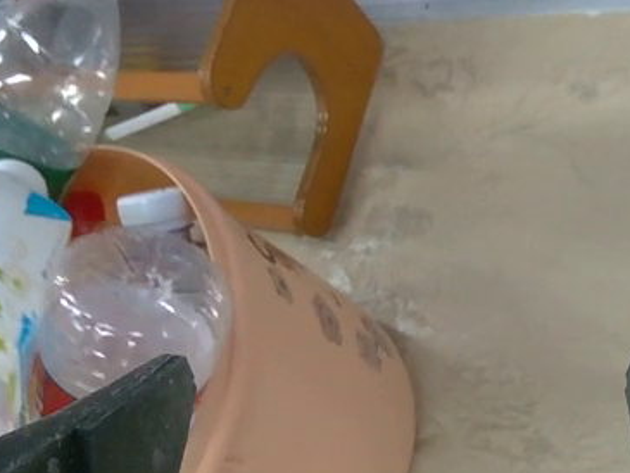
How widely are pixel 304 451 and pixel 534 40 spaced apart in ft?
1.262

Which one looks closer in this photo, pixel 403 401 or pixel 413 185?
pixel 403 401

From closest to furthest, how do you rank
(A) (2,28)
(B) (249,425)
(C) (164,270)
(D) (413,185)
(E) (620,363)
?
(C) (164,270), (B) (249,425), (A) (2,28), (E) (620,363), (D) (413,185)

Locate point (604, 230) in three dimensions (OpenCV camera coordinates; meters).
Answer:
(0.202, -0.005, 0.499)

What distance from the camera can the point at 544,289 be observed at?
50.7 centimetres

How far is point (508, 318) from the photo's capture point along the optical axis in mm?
514

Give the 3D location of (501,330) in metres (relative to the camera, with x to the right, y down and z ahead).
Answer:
(0.132, 0.066, 0.513)

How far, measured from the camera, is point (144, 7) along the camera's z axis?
61.1cm

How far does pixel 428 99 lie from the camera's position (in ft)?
2.035

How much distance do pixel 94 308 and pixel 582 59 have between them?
429mm

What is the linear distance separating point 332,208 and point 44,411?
374mm

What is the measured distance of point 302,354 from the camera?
367mm

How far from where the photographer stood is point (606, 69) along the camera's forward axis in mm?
543

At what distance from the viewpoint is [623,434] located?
17.49 inches

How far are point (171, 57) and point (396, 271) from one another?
22.7 centimetres

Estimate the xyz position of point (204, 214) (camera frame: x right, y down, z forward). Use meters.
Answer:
(-0.048, -0.009, 0.344)

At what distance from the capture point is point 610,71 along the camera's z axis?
0.540 m

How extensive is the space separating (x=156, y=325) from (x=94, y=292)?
0.025 meters

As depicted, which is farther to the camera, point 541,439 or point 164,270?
point 541,439

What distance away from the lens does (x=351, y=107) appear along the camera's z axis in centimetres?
63.2

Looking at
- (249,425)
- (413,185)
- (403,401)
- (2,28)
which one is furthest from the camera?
(413,185)

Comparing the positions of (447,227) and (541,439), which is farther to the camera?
(447,227)

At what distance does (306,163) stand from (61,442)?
22.38 inches
